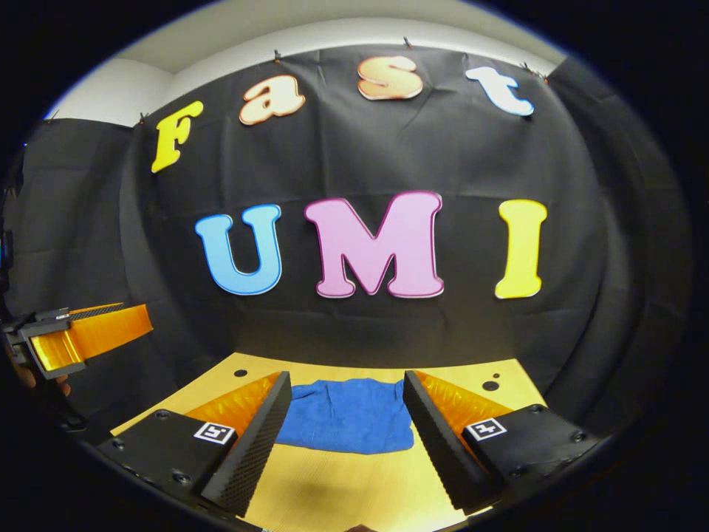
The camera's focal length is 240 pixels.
[request] More than 40 inches between the camera and point (300, 366)? Write 1 for yes and 0 for no.
[reply] 0
[request] Depth to point (269, 138), please. Give it in inches. Number only.
[reply] 22.9
[request] Guess how far point (272, 131) is from the lens. Give it in inches. Number only.
[reply] 22.6
[request] camera to point (310, 292) distance pls
Give it in inches. Number only.
[reply] 27.1
[request] Find the distance between point (346, 255) and the camera. Give it in inches. Number only.
[reply] 24.9
[request] what is distance of point (439, 108) to the camera
Give it in inches. Number only.
[reply] 19.8
[request] For the log: distance between point (390, 214) and point (346, 255)? Give it in inches. Number only.
[reply] 6.6
